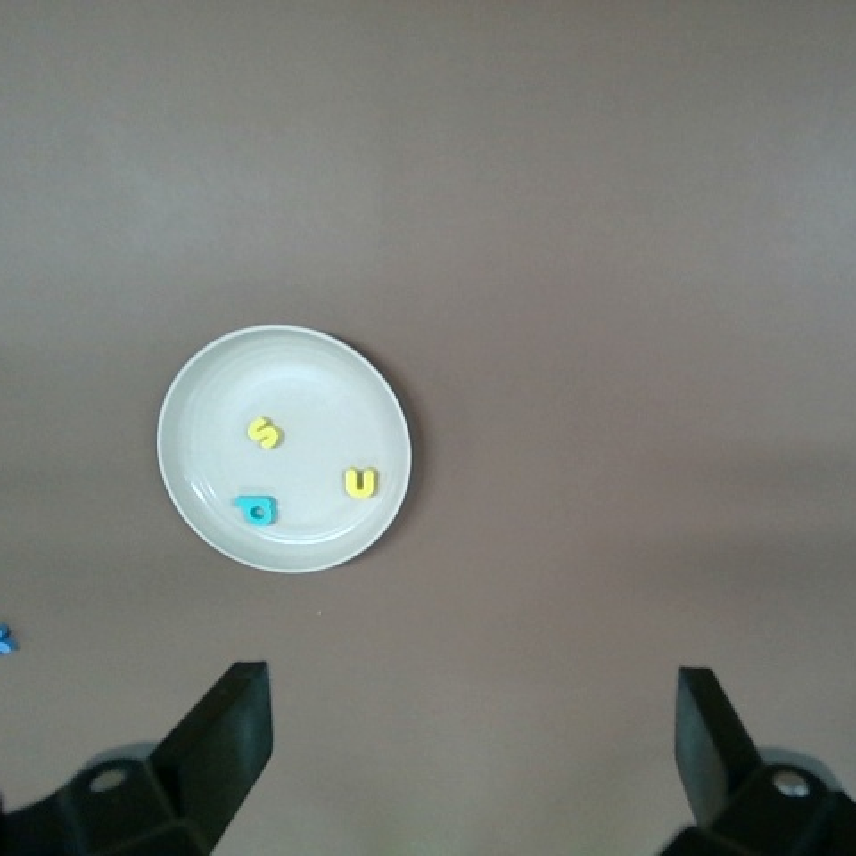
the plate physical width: 19.8 cm
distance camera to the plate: 55.4 cm
